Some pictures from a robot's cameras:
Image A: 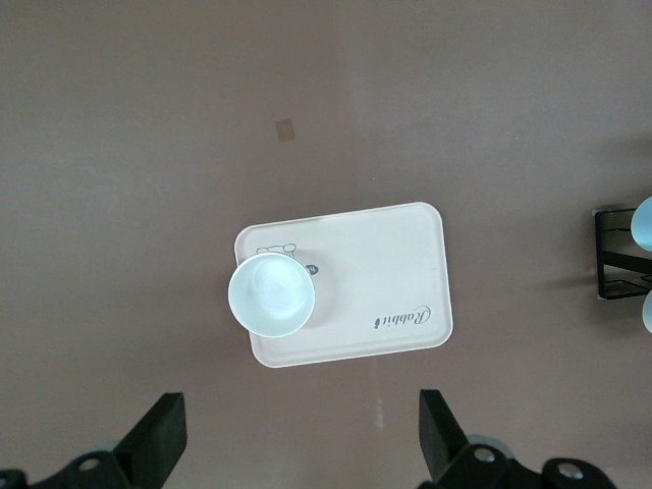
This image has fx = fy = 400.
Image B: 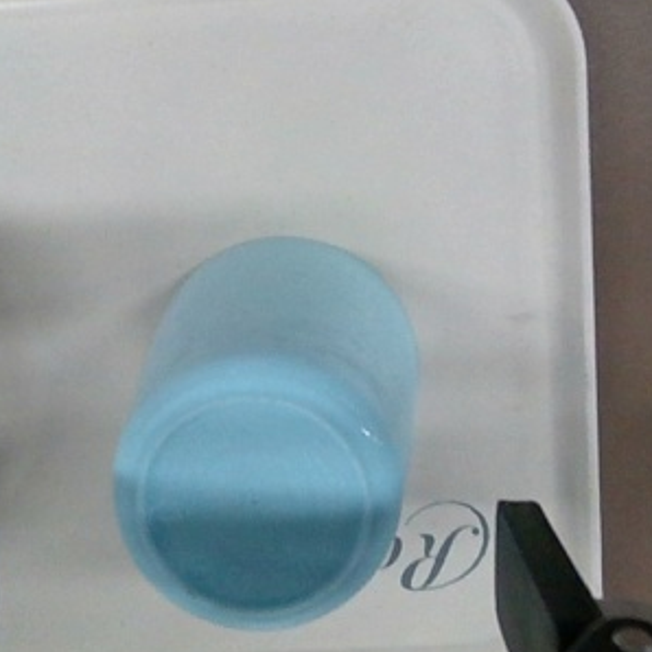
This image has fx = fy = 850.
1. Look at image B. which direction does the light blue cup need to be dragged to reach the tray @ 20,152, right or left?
Left.
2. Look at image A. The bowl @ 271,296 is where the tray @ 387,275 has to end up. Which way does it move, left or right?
Left.
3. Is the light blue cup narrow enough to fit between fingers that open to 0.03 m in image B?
No.
